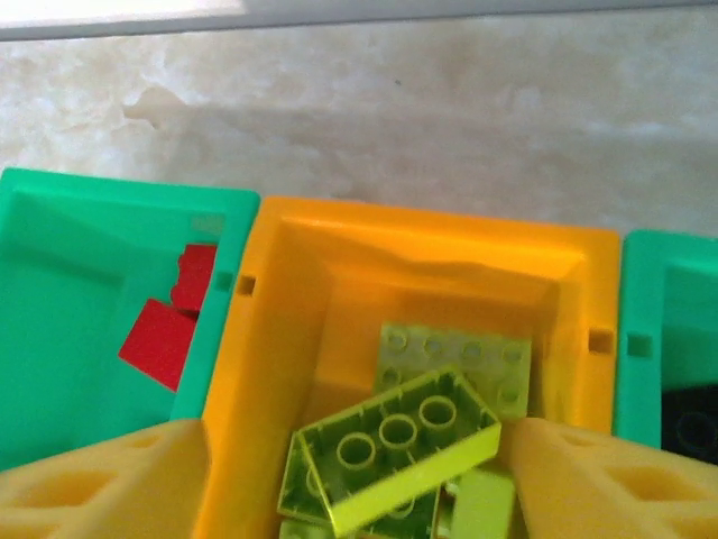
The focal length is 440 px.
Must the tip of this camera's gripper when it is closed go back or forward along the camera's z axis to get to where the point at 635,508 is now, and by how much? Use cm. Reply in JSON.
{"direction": "back", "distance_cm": 3.5}

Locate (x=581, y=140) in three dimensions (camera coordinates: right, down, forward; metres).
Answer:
(0.113, -0.068, 0.222)

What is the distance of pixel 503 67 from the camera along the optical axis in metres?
0.241

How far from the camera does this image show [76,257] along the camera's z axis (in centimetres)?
21.6

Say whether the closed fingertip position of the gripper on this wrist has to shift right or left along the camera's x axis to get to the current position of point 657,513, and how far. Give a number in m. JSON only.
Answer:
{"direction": "right", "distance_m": 0.039}

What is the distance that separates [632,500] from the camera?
6.0cm

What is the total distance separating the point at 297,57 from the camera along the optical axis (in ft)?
0.882

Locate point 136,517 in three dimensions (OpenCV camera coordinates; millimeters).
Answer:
(-33, 36, 65)

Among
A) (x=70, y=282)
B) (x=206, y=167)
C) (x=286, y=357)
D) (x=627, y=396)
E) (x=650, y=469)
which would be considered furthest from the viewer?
(x=206, y=167)

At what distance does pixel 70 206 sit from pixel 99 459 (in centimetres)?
15.5

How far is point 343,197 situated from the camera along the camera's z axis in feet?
0.788

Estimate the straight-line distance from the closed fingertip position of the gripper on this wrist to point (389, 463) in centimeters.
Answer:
7.4

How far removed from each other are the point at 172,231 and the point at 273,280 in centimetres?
7.5

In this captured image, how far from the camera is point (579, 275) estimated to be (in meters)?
0.136

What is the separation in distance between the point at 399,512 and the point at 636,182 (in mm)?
186

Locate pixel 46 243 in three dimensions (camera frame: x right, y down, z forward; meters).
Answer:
(-0.143, -0.014, 0.200)

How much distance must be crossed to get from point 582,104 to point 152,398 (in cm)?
27.2

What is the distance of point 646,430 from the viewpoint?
11.8 cm

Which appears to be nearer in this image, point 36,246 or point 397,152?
point 36,246

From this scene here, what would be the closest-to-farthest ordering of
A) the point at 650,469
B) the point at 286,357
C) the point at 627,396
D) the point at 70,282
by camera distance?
the point at 650,469 < the point at 627,396 < the point at 286,357 < the point at 70,282

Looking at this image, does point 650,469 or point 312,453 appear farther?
point 312,453

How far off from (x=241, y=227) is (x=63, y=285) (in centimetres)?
11.7

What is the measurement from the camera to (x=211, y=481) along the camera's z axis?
138mm

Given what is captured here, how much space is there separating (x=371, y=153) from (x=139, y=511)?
208 mm

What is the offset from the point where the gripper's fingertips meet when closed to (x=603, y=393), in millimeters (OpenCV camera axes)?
(68, -2, 30)

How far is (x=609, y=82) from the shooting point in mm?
227

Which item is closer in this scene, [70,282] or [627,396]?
[627,396]
